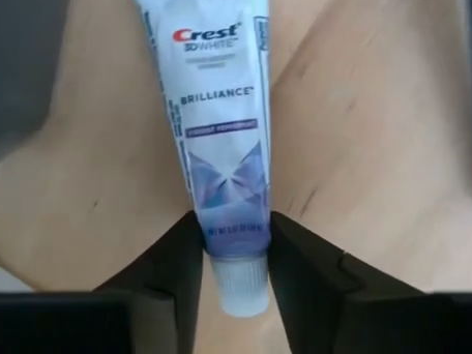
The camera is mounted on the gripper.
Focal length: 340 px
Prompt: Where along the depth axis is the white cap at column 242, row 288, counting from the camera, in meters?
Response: About 0.098 meters from the camera.

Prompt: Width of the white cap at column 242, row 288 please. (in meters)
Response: About 0.015 meters, judging by the image.

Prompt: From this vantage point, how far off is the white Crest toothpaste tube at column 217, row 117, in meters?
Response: Looks like 0.083 meters.

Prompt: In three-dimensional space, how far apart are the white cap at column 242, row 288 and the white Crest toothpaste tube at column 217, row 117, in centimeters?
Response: Approximately 5.0 centimeters.

